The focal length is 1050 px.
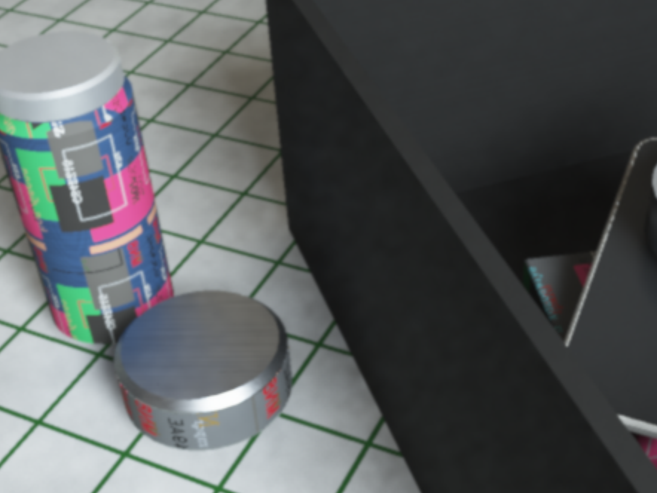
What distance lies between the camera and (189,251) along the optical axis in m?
0.62

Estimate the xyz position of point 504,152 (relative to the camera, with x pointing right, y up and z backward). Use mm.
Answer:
(107, 57, -638)

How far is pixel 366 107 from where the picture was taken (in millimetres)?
409

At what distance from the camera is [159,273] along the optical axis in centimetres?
55.0

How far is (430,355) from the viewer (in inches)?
15.89

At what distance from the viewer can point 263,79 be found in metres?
0.77

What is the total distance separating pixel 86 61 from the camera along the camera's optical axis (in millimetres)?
483

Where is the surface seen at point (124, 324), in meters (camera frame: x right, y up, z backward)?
(-0.107, -0.041, -0.545)

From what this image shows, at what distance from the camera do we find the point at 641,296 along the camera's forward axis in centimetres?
43.8

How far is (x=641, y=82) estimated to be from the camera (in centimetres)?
64.0

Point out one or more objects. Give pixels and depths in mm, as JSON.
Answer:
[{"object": "can", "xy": [204, 370], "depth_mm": 490}, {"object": "jar", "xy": [79, 180], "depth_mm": 488}]
